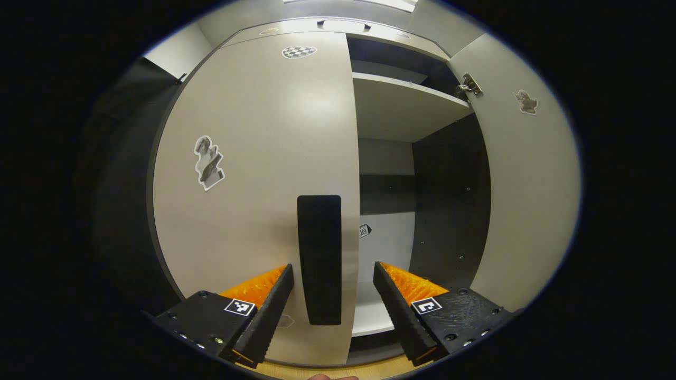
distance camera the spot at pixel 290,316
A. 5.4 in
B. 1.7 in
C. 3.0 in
A.
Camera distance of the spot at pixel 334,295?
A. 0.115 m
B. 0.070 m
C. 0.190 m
A.
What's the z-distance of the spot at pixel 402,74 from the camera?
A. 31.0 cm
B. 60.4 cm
A.
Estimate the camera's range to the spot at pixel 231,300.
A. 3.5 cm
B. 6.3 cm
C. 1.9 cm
B.
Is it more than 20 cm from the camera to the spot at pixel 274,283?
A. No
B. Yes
A.
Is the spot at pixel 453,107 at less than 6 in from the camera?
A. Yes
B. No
B.
